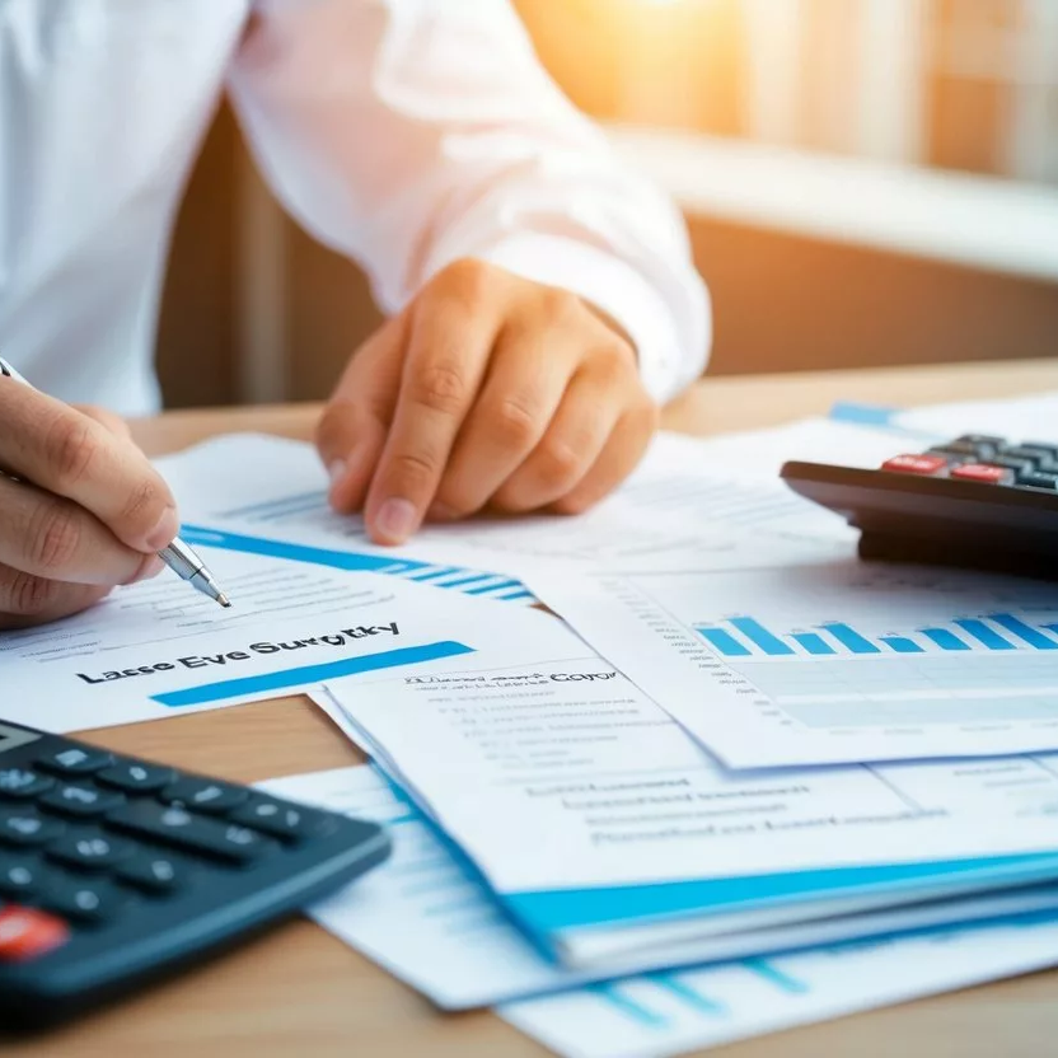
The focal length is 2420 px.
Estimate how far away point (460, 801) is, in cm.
54.7
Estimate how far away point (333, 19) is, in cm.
103.0
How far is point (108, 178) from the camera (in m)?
1.041
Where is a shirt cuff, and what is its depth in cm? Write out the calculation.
Position in the image: (603, 296)
Endpoints: (511, 234), (687, 379)
Span in the image = √((687 − 511)² + (379 − 234)²) = 228 px
Actual span ≈ 8.6 cm
Depth = focal length × actual span / span in the image = 2420 × 8.6 / 228 = 91.3 cm
